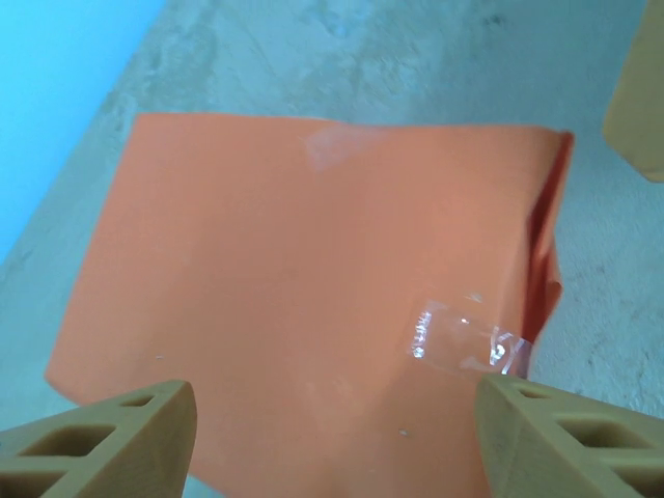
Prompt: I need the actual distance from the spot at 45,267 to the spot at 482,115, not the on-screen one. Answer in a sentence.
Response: As the crow flies, the spot at 45,267 to the spot at 482,115 is 37.5 cm.

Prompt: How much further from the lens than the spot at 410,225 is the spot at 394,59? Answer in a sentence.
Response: The spot at 394,59 is farther from the camera than the spot at 410,225 by 11.9 cm.

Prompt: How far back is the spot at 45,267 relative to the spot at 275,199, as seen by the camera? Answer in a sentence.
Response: The additional distance from the camera to the spot at 45,267, beyond the spot at 275,199, is 19.3 cm.

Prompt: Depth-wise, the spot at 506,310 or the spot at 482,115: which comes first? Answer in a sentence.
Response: In the depth comparison of the spot at 506,310 and the spot at 482,115, the closer one is the spot at 506,310.

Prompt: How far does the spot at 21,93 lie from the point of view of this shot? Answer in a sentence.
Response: The spot at 21,93 appears at a camera distance of 38.1 cm.

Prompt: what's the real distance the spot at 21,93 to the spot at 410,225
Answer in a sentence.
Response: Measured in 3D, the distance from the spot at 21,93 to the spot at 410,225 is 42.6 cm.

